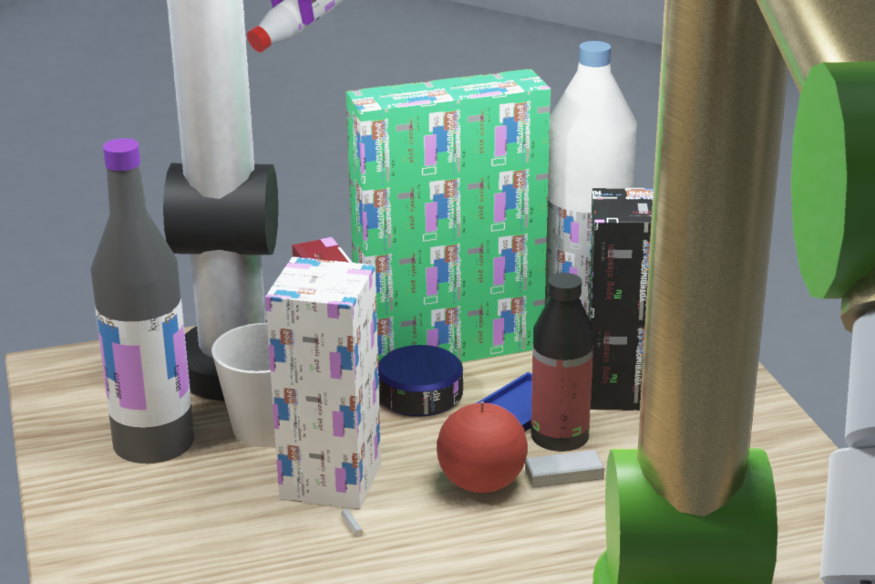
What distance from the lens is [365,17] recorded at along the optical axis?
489.0 centimetres

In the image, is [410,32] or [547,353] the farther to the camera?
[410,32]

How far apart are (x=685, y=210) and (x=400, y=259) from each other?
20.34 inches

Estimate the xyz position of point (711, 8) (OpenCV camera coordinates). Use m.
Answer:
(0.172, -0.178, 1.011)

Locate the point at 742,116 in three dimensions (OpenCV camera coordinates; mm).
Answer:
(197, -114, 1042)

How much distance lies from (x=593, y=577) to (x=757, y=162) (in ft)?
1.280

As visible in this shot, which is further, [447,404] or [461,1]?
[461,1]

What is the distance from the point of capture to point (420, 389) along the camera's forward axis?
5.014 feet

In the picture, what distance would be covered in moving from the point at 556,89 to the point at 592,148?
2838 millimetres

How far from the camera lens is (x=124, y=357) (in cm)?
142.7

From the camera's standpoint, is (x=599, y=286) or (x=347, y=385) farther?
(x=599, y=286)

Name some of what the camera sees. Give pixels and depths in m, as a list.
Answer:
- bottle (285, 23): 1.981 m
- can (420, 380): 1.537 m

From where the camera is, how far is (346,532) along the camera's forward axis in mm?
1386

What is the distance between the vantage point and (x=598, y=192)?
1.510 meters

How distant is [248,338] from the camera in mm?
1526

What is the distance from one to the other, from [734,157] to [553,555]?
0.443m

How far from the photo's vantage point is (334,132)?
410.4 centimetres

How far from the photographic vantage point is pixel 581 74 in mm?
1551
